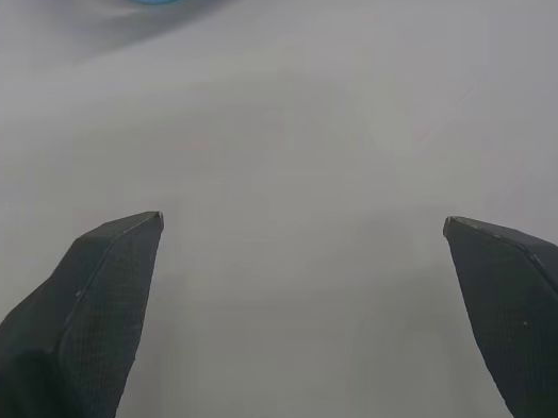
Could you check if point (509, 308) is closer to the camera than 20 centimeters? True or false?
True
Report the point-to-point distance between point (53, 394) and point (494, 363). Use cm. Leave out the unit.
7
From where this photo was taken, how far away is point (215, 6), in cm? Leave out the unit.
16
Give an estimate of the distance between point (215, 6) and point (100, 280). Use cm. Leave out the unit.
13
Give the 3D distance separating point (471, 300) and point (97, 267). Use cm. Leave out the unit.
7
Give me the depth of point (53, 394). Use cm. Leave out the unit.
6
